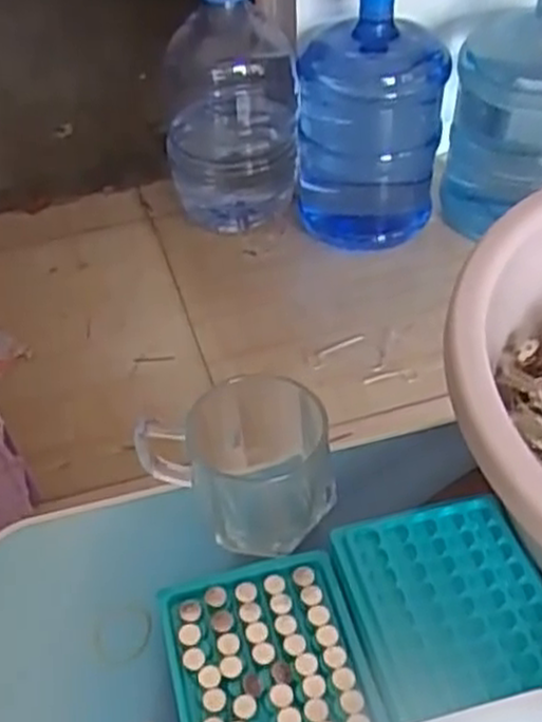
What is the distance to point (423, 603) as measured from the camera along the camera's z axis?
1.320 ft

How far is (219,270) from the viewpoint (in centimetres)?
141.3

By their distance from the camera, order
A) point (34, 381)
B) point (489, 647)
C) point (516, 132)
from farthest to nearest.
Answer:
point (516, 132) → point (34, 381) → point (489, 647)

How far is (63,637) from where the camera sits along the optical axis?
0.514 metres

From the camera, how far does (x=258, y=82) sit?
1.367m

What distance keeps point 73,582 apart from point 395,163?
103.2 centimetres

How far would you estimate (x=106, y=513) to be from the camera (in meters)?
0.494

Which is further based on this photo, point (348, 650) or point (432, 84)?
point (432, 84)

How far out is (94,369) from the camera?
1.270 m

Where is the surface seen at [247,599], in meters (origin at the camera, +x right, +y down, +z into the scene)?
(-0.012, 0.124, 0.425)

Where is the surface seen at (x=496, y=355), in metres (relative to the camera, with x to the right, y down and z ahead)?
(0.130, -0.003, 0.483)

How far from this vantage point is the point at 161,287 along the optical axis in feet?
4.480

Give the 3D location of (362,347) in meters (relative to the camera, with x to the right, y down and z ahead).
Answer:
(0.141, -0.021, 1.275)

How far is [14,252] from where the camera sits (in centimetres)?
143.7

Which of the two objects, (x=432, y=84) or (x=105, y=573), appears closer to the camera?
(x=105, y=573)

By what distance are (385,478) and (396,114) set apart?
897mm

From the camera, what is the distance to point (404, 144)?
132.0 centimetres

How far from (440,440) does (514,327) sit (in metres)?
0.083

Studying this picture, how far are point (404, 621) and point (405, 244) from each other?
109.8 centimetres

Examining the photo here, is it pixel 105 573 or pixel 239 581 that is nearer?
pixel 239 581

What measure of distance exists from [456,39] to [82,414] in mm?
934

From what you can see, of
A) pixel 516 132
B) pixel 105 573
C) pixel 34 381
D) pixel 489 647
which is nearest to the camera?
pixel 489 647

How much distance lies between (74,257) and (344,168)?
0.507 m
